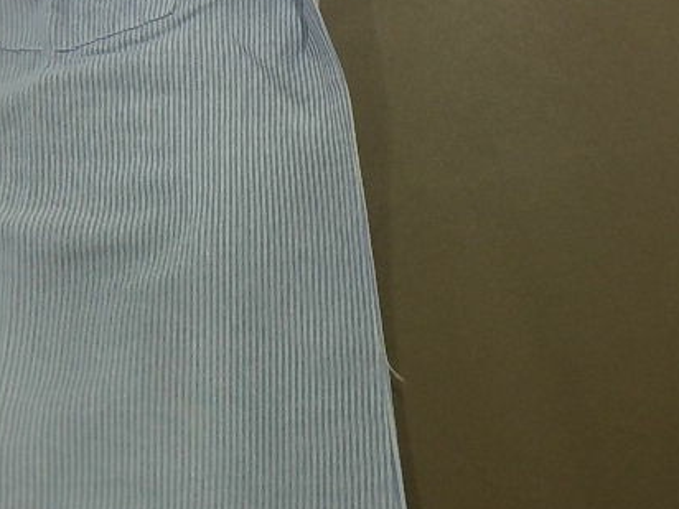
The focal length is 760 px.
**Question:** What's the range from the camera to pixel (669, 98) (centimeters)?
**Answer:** 31.9 centimeters.

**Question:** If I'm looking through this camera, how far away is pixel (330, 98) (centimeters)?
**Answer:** 33.2 centimeters.

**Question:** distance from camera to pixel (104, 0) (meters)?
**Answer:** 0.366 meters.

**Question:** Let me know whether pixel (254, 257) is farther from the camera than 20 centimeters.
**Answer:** Yes.

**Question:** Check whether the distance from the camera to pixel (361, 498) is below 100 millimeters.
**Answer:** No.

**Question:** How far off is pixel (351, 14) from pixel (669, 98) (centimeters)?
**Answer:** 14.5 centimeters.

